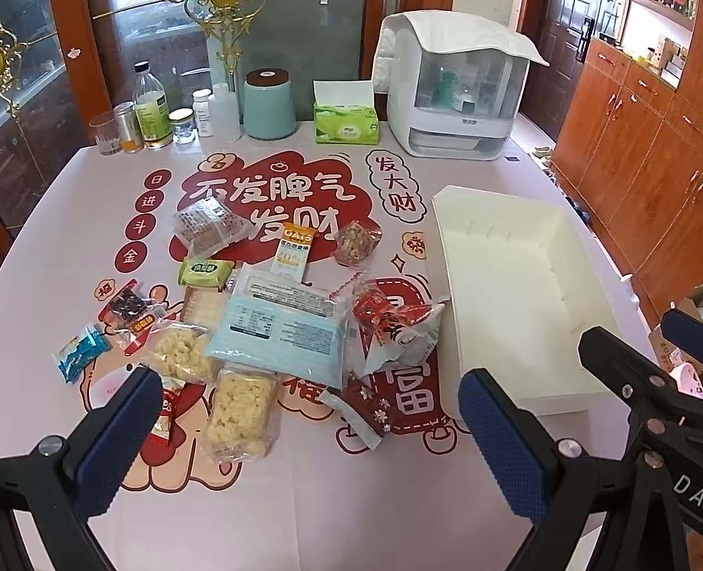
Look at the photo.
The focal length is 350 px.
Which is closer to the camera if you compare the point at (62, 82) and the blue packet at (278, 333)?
The blue packet at (278, 333).

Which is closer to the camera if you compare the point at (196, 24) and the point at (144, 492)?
The point at (144, 492).

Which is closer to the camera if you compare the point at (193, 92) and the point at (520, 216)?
The point at (520, 216).

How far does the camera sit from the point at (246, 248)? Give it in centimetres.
48.7 centimeters.

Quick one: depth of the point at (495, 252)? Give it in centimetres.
52.9 centimeters.

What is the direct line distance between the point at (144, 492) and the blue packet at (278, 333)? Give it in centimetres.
23.0 centimeters.

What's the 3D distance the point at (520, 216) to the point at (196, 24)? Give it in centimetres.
72.4 centimeters.

